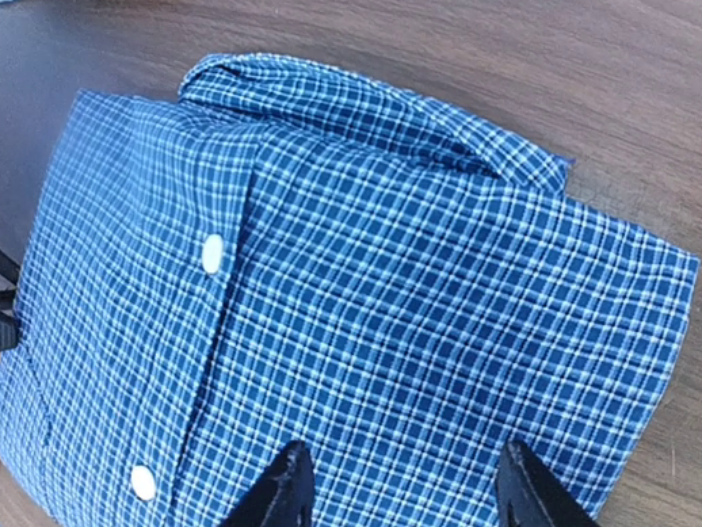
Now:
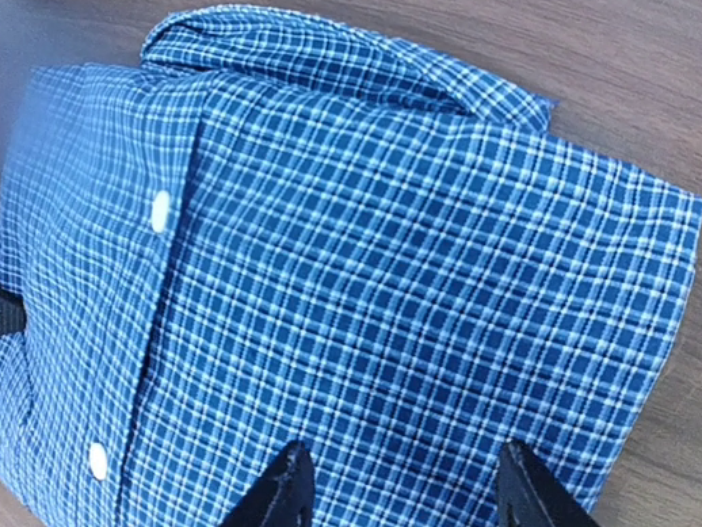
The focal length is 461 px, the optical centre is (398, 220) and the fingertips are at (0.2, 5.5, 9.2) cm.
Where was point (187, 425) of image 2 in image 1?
[238, 448]
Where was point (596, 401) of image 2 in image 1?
[603, 430]
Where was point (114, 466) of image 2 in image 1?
[165, 488]
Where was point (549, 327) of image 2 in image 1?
[564, 366]
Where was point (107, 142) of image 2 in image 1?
[158, 182]
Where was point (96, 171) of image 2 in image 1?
[147, 208]
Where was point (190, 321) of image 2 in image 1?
[242, 356]
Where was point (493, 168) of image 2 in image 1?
[520, 228]
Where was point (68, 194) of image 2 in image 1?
[116, 224]
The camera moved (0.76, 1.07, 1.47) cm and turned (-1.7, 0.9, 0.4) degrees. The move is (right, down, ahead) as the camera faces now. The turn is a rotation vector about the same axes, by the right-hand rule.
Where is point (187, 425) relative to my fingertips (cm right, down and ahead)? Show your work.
In image 1: (238, 448)
Lens distortion: too large to triangulate
Estimated depth ≈ 11.3 cm
Right of the camera ≈ -6.0 cm
Down from the camera ≈ 5.8 cm
Offset = (right, down, depth) - fingertips = (-6.0, 5.8, 11.3) - (0.2, 5.5, 9.2) = (-6.2, 0.3, 2.1) cm
Would the fingertips close on that exact spot? no
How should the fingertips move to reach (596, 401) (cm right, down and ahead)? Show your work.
In image 1: (603, 430)
Lens distortion: too large to triangulate
Estimated depth ≈ 9.4 cm
Right of the camera ≈ 4.6 cm
Down from the camera ≈ 4.2 cm
Offset = (right, down, depth) - fingertips = (4.6, 4.2, 9.4) - (0.2, 5.5, 9.2) = (4.4, -1.3, 0.2) cm
Would the fingertips close on that exact spot? maybe
